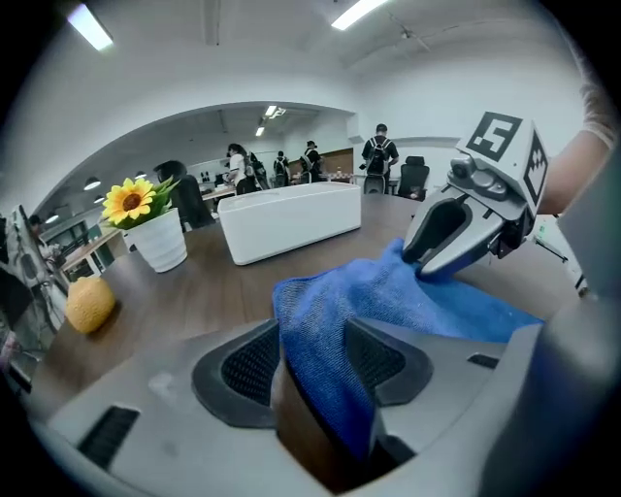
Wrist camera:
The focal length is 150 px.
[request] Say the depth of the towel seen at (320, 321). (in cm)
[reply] 11.5 cm
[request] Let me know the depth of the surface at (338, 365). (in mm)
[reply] 92 mm
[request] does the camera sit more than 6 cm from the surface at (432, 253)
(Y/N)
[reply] Y
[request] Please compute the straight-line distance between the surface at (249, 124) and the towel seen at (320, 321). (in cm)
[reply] 614.5 cm
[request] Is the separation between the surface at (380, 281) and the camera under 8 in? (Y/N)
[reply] Y
